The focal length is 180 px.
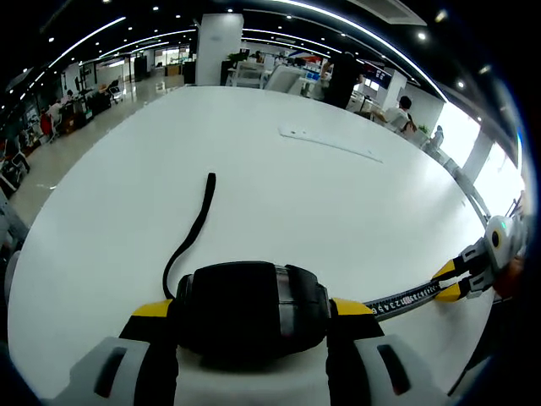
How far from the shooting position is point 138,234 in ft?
0.518

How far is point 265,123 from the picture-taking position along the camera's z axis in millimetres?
388

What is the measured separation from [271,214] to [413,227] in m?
0.283

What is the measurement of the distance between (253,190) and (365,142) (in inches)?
18.76

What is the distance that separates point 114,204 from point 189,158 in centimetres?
13.2

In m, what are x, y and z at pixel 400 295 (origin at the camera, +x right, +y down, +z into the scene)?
(0.174, 0.100, 0.154)

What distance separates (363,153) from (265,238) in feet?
1.295

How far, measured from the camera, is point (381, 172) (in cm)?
35.3

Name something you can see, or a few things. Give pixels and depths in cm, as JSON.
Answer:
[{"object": "tape measure case", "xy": [251, 288], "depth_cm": 7.5}]

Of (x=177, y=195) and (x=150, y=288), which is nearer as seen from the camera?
(x=150, y=288)

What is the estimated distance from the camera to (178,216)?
0.183m

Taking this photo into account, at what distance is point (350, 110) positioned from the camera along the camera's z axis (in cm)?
257.9

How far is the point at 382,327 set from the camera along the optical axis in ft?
0.425

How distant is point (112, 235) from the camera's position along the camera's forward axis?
14.9 centimetres

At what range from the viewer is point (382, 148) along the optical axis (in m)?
0.498

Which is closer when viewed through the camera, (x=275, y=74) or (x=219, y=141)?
(x=219, y=141)

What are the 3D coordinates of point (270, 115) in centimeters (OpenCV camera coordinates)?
(2.8, -27.0, 43.6)
